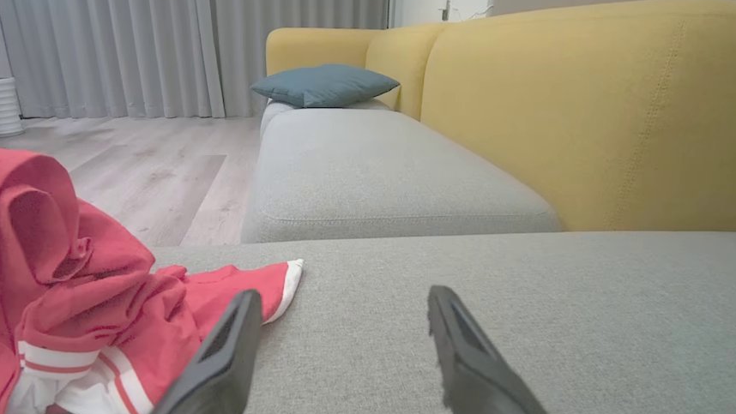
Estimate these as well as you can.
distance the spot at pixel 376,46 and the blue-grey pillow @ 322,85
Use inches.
approx 38.0 inches
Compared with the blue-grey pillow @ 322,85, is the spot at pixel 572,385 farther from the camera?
no
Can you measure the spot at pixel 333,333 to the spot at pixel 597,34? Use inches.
My estimate is 29.3 inches.
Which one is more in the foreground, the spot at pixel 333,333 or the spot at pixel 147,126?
The spot at pixel 333,333 sits closer.
